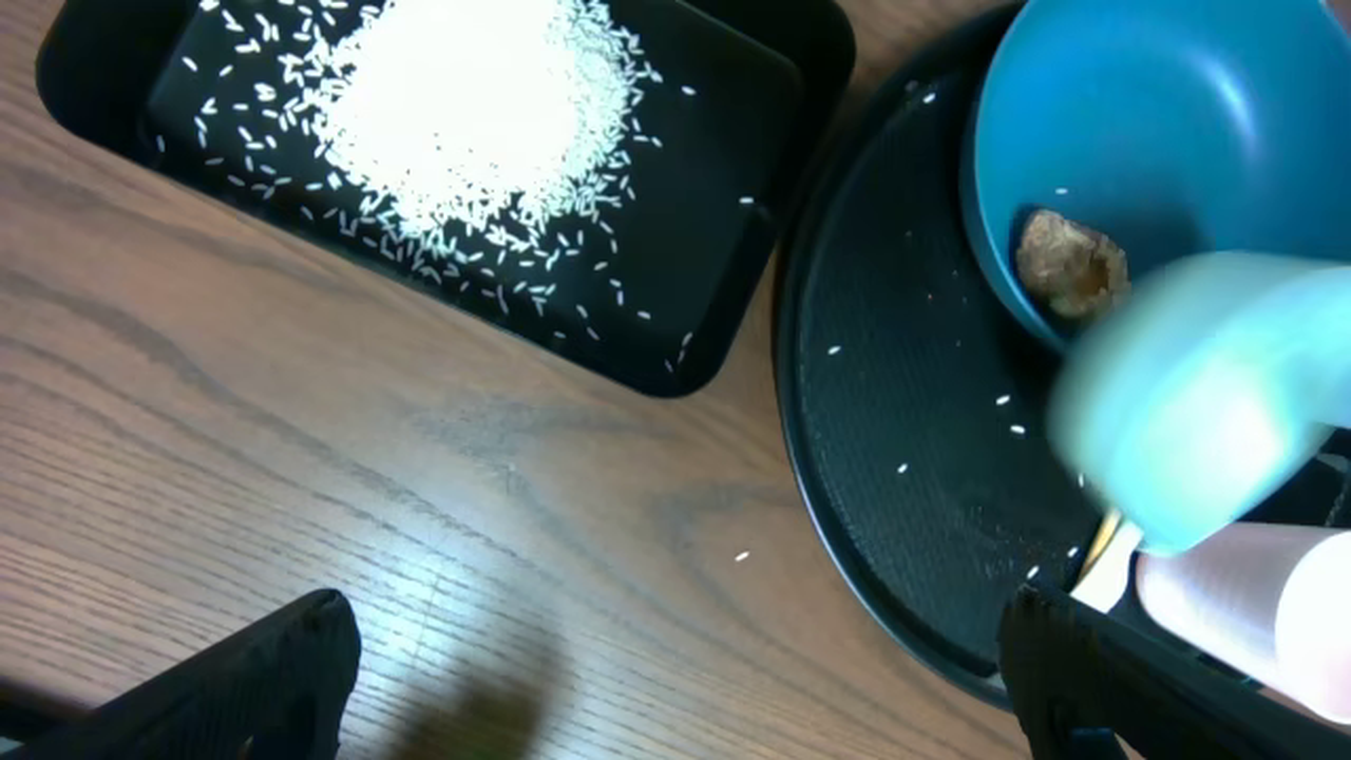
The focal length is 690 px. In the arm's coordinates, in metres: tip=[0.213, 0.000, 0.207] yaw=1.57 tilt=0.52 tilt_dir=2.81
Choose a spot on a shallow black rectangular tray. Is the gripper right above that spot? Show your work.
Shallow black rectangular tray: at (763, 53)
Where the gripper would land: (590, 469)
Error right in the picture ≈ 0.077 m
Error up in the picture ≈ 0.196 m
Picture right, in the arm's axes = (cos(yaw), sin(yaw)) = (cos(1.57), sin(1.57)) = (0.001, 1.000)
Picture up, in the arm's axes = (-sin(yaw), cos(yaw)) = (-1.000, 0.001)
Move = error right × picture right + error up × picture up = 0.077 × (0.001, 1.000) + 0.196 × (-1.000, 0.001) = (-0.196, 0.077) m
Goal = tip + move = (0.213, 0.000) + (-0.196, 0.077) = (0.017, 0.077) m
Distance to move = √((-0.196)² + 0.077²) = 0.211 m
Lined up (within 0.02 m)? 0.211 ≥ 0.02, so no
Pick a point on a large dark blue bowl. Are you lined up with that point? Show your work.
Large dark blue bowl: at (1162, 127)
Where the gripper would land: (590, 469)
Error right in the picture ≈ 0.287 m
Error up in the picture ≈ 0.174 m
Picture right, in the arm's axes = (cos(yaw), sin(yaw)) = (cos(1.57), sin(1.57)) = (0.001, 1.000)
Picture up, in the arm's axes = (-sin(yaw), cos(yaw)) = (-1.000, 0.001)
Move = error right × picture right + error up × picture up = 0.287 × (0.001, 1.000) + 0.174 × (-1.000, 0.001) = (-0.174, 0.287) m
Goal = tip + move = (0.213, 0.000) + (-0.174, 0.287) = (0.039, 0.287) m
Distance to move = √((-0.174)² + 0.287²) = 0.336 m
Lined up (within 0.02 m)? 0.336 ≥ 0.02, so no
